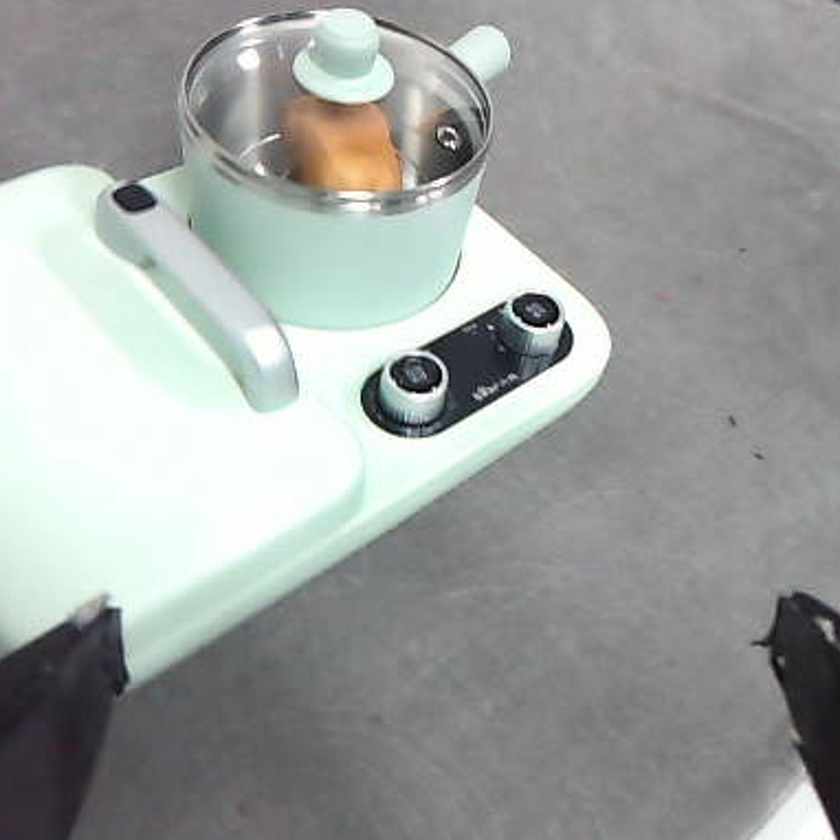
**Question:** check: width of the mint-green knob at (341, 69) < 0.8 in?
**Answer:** No.

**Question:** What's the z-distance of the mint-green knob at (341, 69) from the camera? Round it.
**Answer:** ~19 in.

